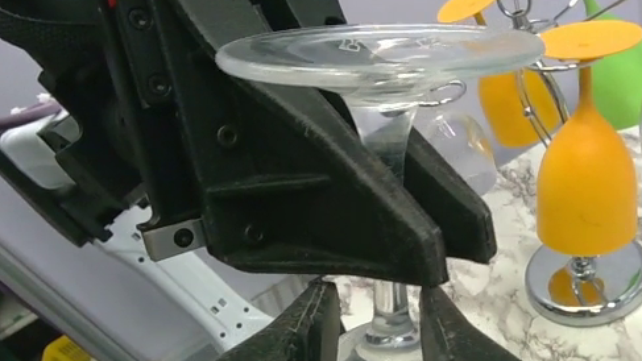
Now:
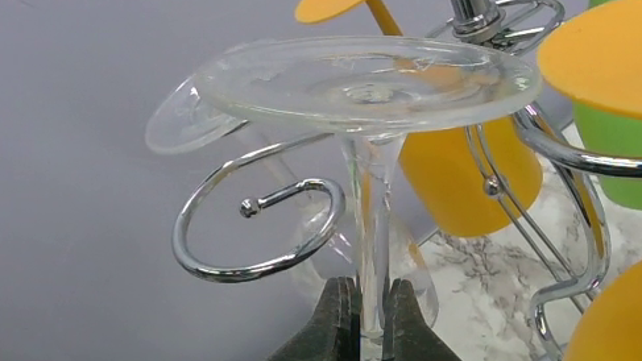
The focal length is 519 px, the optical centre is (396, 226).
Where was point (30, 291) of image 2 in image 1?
hidden
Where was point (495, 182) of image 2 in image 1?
[528, 109]
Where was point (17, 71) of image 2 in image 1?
hidden
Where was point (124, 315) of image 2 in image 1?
hidden
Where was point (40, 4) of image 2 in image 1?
out of view
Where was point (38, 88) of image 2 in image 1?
hidden
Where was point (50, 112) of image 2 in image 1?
hidden
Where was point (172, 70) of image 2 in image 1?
hidden
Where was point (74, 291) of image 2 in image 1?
hidden
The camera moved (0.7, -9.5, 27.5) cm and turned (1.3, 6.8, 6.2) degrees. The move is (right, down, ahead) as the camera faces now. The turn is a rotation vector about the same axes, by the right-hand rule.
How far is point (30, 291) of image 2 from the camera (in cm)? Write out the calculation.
Same point in image 1: hidden, so can't triangulate
Estimated depth ≈ 45.8 cm
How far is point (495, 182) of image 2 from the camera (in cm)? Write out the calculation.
Same point in image 1: (528, 109)
Lens distortion: small
With the camera's turn undone = (528, 109) rotated by (-1.3, -6.8, -6.2) degrees = (451, 114)
Shift in y = 114 - 182 = -68 px
Pixels from centre = 114 - 226 = -112 px
Depth = (focal length · move down - pixels from centre · move ahead) / shift = (519 · (-9.5) - (-112) · 27.5) / (-68) = (-4930.5 - (-3080)) / (-68) = -1850.5 / (-68) = 27.2 cm
